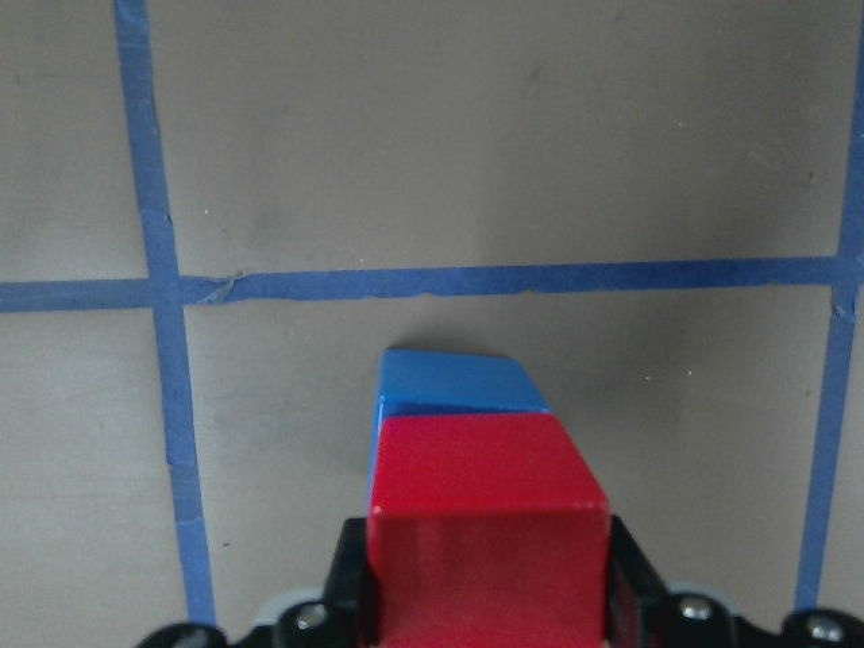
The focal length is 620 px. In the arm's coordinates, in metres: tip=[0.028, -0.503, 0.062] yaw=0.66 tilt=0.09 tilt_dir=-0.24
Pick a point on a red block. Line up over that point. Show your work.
Red block: pixel (488, 532)
Spot straight below the gripper: (482, 554)
Offset right in the image ≈ -0.003 m
Offset up in the image ≈ 0.022 m
Image right, in the arm's axes = (cos(yaw), sin(yaw)) = (cos(0.66), sin(0.66)) = (0.790, 0.613)
Image up, in the arm's axes = (-sin(yaw), cos(yaw)) = (-0.613, 0.790)
Move = offset right · image right + offset up · image up = -0.003 · (0.790, 0.613) + 0.022 · (-0.613, 0.790) = (-0.016, 0.016) m
New position = tip + move = (0.028, -0.503) + (-0.016, 0.016) = (0.012, -0.487) m
Distance to move = √((-0.016)² + 0.016²) = 0.023 m
Lined up already (within 0.02 m)? 0.023 ≥ 0.02, so no
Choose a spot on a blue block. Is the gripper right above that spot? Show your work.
Blue block: pixel (421, 384)
Spot straight below the gripper: (482, 554)
Offset right in the image ≈ -0.014 m
Offset up in the image ≈ 0.037 m
Image right, in the arm's axes = (cos(yaw), sin(yaw)) = (cos(0.66), sin(0.66)) = (0.790, 0.613)
Image up, in the arm's axes = (-sin(yaw), cos(yaw)) = (-0.613, 0.790)
Move = offset right · image right + offset up · image up = -0.014 · (0.790, 0.613) + 0.037 · (-0.613, 0.790) = (-0.034, 0.021) m
New position = tip + move = (0.028, -0.503) + (-0.034, 0.021) = (-0.006, -0.482) m
Distance to move = √((-0.034)² + 0.021²) = 0.040 m
Lined up (within 0.02 m)? 0.040 ≥ 0.02, so no
